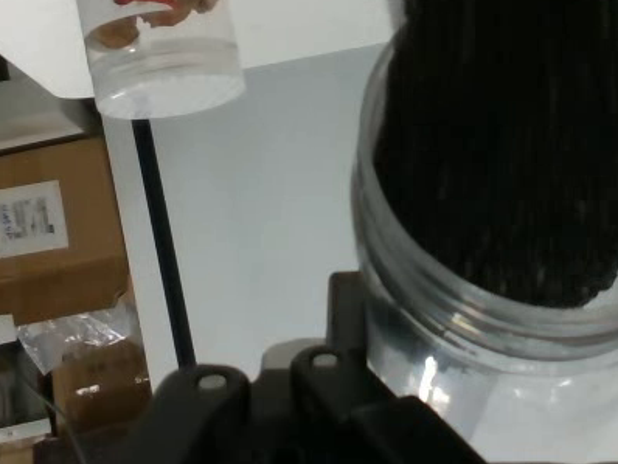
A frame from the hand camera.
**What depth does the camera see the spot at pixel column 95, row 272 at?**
Around 51.3 in.

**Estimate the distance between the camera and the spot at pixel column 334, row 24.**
Roughly 29.5 in from the viewpoint.

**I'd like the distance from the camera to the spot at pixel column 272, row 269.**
The depth is 43.9 in.

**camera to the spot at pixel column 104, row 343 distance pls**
The camera is 57.1 in from the spot at pixel column 104, row 343.

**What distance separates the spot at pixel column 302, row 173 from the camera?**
The depth is 43.4 in.

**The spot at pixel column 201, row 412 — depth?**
Around 5.2 in.

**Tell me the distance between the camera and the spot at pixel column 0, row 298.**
Roughly 51.8 in from the viewpoint.

